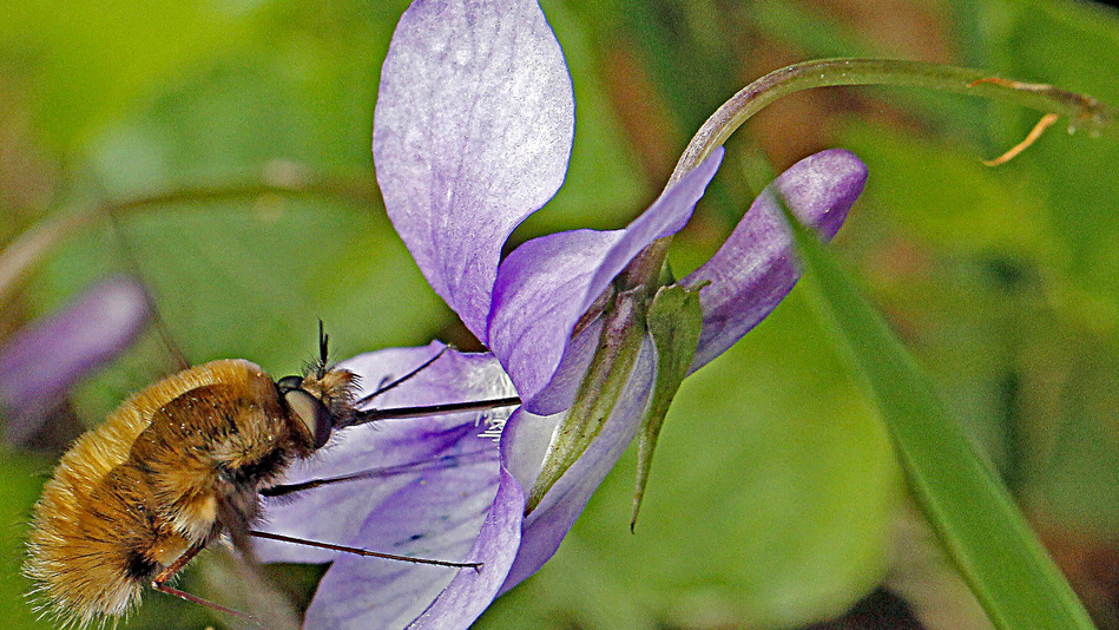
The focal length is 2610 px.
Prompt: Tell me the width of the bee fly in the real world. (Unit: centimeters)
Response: about 0.6 cm

